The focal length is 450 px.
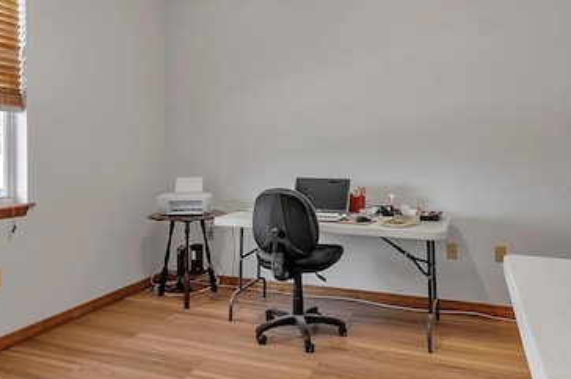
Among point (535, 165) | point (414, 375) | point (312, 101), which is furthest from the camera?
point (312, 101)

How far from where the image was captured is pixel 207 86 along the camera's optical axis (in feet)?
12.1

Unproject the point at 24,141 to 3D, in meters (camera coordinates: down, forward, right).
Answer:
(-0.29, 2.65, -1.53)

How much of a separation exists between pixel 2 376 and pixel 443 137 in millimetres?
2874

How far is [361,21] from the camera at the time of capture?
319 centimetres

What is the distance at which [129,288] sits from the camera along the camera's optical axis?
11.5 ft

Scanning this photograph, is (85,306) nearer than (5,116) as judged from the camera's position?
No

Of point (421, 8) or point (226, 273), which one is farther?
point (226, 273)

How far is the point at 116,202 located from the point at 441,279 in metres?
2.39

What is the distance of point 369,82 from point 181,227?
1937 mm

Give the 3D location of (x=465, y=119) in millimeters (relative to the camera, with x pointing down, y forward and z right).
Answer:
(-473, 2985, 1205)

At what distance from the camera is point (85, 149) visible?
307 centimetres

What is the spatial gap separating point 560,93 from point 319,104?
1.57 metres

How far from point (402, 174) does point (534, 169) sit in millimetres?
822

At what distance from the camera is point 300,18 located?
3.36 m

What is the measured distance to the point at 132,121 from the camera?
11.4 ft

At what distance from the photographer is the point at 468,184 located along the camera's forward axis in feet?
9.86

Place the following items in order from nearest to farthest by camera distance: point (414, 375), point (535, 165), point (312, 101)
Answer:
point (414, 375) < point (535, 165) < point (312, 101)

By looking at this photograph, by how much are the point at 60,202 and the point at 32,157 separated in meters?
0.36

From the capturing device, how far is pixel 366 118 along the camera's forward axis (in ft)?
10.6

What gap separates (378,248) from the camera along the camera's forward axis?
10.6 feet

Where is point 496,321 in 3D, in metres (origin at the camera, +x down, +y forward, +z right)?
(0.85, 2.92, 1.36)
